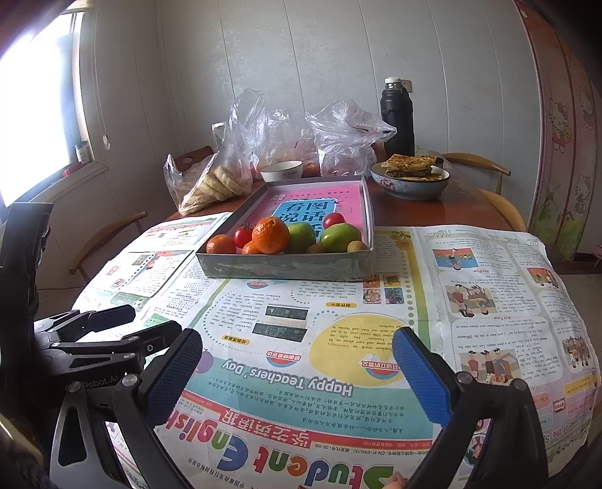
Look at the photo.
The surface at column 375, row 418 and the surface at column 235, row 371: how much farther off is the second one?
1. 0.7 in 2. 2.0 in 3. 1.2 in
2.

i need the depth for the surface at column 356, row 73
1. 15.8 in 2. 7.4 in 3. 33.9 in 4. 3.5 in
3.

Between the surface at column 137, row 326 and the surface at column 342, row 91, how much farther out is the latter?
1. 16.8 in 2. 27.6 in 3. 10.2 in 4. 6.2 in
2.

Does the surface at column 171, row 169 fall at a range of less than 40 in from the camera?
1. No 2. Yes
2.

What's the depth to the surface at column 389, row 343?
1. 18.8 in 2. 7.2 in 3. 11.6 in
2.

how far apart the surface at column 375, row 418 and the surface at column 235, row 371
1. 3.1 in 2. 4.8 in 3. 2.0 in
2.

